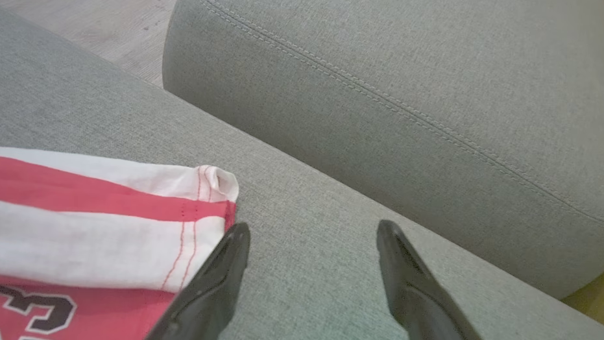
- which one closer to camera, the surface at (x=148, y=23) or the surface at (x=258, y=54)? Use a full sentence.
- Comparing the surface at (x=148, y=23) with the surface at (x=258, y=54), the nearer to the camera is the surface at (x=258, y=54).
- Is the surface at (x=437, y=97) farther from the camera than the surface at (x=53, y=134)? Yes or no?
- Yes
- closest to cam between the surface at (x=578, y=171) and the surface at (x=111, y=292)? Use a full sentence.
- Looking at the surface at (x=578, y=171) and the surface at (x=111, y=292), what sits nearer the lens is the surface at (x=111, y=292).
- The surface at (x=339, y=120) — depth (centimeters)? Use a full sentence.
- The surface at (x=339, y=120) sits 31.6 cm from the camera.
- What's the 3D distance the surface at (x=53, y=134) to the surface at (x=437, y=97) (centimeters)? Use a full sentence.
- The 3D distance between the surface at (x=53, y=134) and the surface at (x=437, y=97) comes to 28.6 cm.
